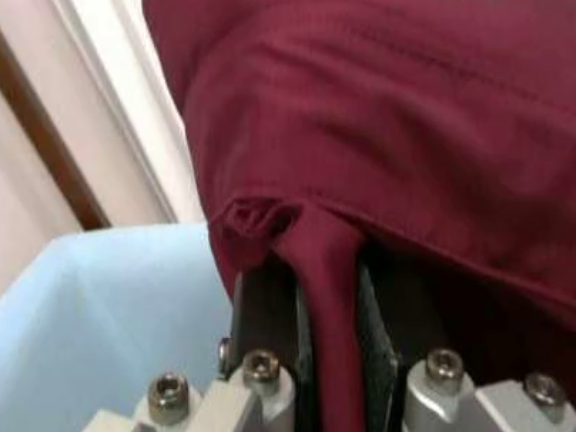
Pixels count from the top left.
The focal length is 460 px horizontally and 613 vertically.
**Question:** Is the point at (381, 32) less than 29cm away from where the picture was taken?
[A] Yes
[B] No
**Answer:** [A] Yes

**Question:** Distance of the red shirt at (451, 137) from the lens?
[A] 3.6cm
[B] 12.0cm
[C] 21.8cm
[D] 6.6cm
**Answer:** [B] 12.0cm

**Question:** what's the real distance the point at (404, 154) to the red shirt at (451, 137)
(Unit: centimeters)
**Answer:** 1.2cm

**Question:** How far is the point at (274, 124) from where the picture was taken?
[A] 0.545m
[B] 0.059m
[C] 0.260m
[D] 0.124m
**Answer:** [D] 0.124m

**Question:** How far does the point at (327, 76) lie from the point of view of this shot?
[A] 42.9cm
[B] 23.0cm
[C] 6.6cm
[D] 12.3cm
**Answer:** [D] 12.3cm

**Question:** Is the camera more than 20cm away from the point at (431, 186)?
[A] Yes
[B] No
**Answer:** [B] No

